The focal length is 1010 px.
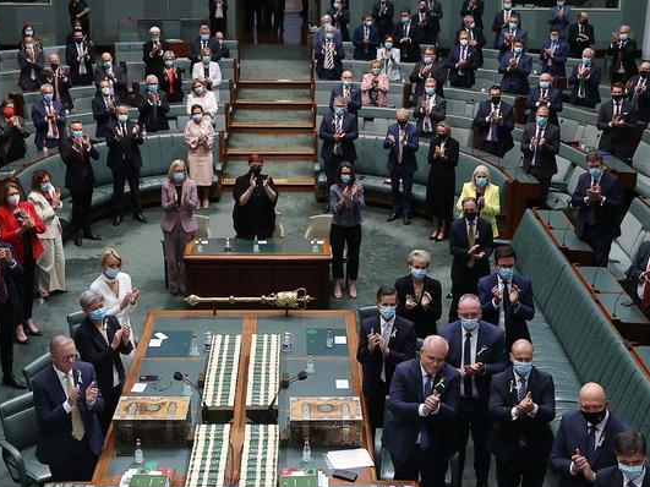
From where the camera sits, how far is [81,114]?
18052 millimetres

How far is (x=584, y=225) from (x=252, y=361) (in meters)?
5.20

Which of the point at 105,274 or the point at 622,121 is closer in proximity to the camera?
the point at 105,274

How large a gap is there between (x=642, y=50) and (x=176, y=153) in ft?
43.4

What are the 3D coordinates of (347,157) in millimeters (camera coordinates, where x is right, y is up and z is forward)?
(326, 1310, 15344)

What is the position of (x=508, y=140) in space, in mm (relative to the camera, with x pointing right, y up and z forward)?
(2834, 1610, 15931)

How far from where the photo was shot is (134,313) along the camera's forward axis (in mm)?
12337

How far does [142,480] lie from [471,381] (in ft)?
9.07

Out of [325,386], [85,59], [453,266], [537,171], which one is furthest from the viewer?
[85,59]

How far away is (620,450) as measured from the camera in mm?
6240

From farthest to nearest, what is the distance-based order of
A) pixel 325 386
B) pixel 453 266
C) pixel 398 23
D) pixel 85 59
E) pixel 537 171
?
pixel 398 23
pixel 85 59
pixel 537 171
pixel 453 266
pixel 325 386

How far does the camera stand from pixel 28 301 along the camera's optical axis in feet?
38.6

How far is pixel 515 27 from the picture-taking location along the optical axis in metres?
20.4

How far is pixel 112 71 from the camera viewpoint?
680 inches

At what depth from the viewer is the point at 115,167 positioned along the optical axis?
15.4 m

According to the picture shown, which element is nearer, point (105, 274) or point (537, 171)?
point (105, 274)

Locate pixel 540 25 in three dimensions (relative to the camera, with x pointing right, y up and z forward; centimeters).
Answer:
(533, 544, 2552)

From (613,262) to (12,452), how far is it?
26.7 ft

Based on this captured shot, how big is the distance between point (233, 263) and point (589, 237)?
14.2 feet

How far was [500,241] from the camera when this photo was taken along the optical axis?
41.3 ft

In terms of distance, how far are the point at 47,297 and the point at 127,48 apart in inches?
432

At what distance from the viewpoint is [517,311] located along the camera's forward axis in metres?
9.44

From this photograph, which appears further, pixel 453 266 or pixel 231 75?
pixel 231 75
